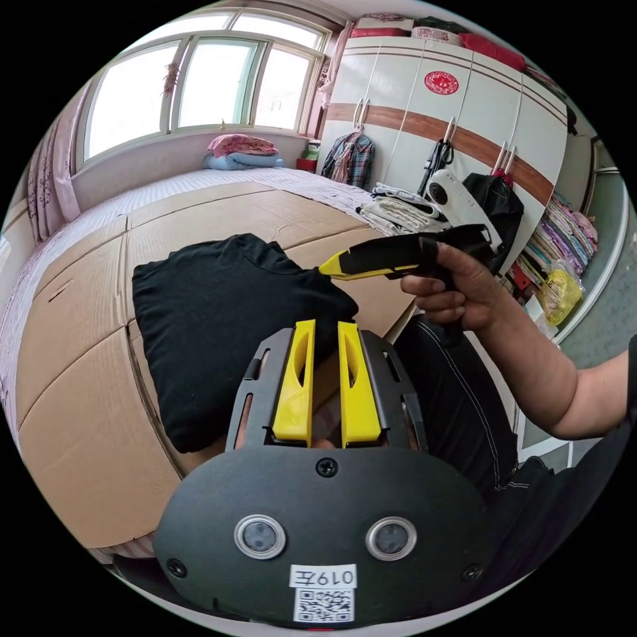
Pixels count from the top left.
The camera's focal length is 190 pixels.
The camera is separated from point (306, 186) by 1.13 metres.
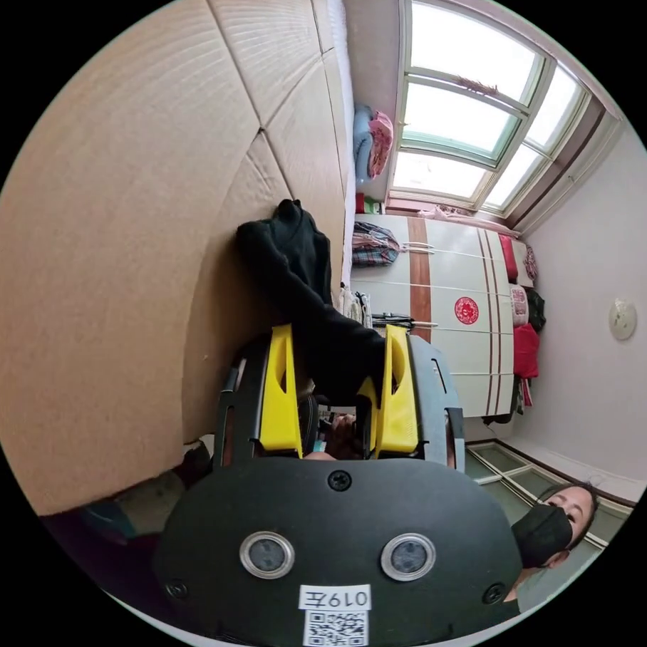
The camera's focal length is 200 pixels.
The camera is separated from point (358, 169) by 1.75 metres.
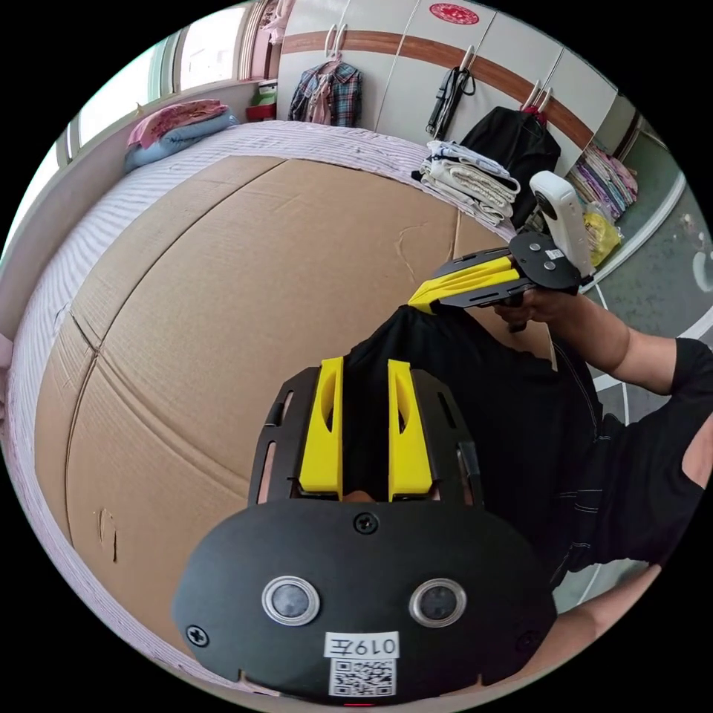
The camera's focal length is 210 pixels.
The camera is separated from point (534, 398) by 0.27 metres.
